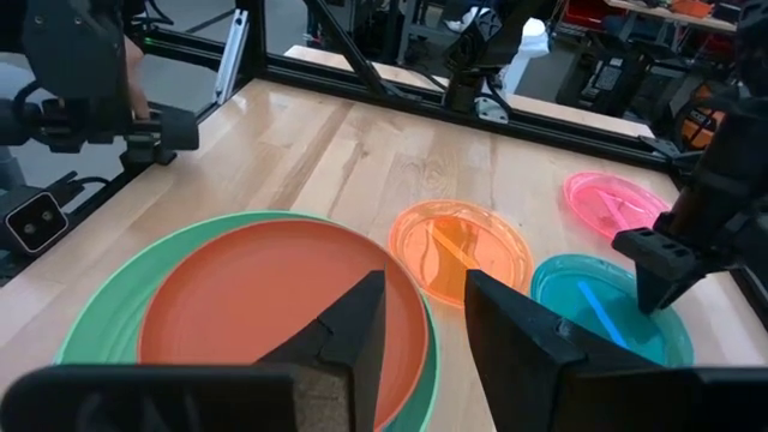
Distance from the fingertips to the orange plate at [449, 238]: 13 in.
